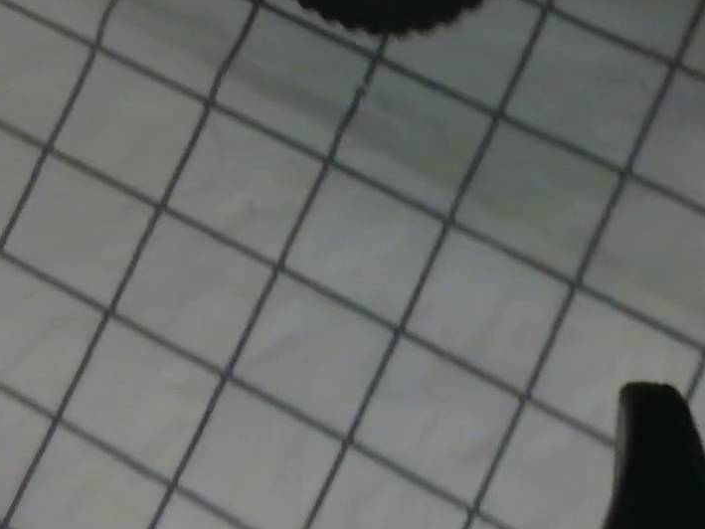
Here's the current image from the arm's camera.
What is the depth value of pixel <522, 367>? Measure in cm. Depth: 30 centimetres.
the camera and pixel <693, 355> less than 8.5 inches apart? No
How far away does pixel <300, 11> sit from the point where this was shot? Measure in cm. I'd say 33 centimetres.
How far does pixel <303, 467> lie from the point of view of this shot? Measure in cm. Approximately 32 centimetres.
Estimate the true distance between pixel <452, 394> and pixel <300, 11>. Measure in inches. About 6 inches, straight-line.
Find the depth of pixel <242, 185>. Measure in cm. The depth is 33 centimetres.
